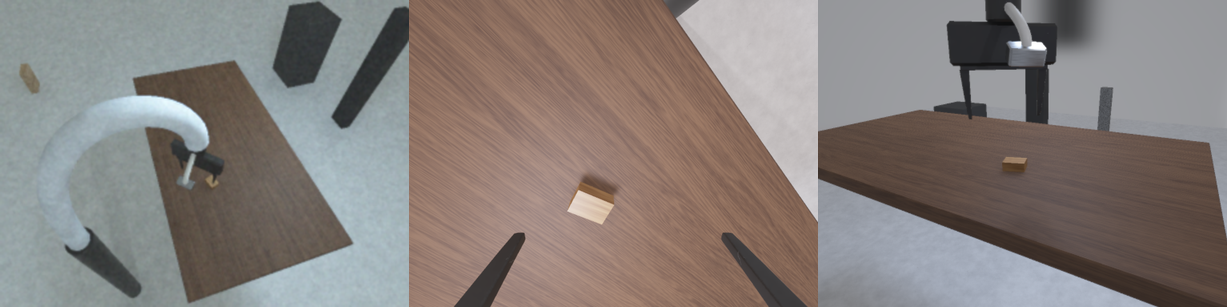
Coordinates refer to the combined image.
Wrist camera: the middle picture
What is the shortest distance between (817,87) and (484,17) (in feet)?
4.876

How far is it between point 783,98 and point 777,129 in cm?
17.4

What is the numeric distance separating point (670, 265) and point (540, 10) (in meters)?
0.343

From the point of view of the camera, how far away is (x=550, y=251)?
27.3 cm

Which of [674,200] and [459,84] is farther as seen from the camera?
[674,200]

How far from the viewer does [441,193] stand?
23.2 cm

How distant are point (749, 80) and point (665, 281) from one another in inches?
43.37

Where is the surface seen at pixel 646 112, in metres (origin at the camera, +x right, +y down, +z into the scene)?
(0.035, -0.043, 0.204)

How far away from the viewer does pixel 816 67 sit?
1000 mm

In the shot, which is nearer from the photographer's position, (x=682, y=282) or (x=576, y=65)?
(x=576, y=65)

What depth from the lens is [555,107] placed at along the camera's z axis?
0.199 m

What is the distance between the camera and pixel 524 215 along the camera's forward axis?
0.249 metres

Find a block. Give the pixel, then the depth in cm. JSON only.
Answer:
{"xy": [591, 203], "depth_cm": 22.3}

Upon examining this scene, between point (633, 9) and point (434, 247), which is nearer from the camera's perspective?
point (633, 9)

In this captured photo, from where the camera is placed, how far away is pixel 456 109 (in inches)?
7.76

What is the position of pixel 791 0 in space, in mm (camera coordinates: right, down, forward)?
(801, -688, 888)

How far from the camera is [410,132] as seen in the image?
20.4 cm

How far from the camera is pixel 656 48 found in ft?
0.598
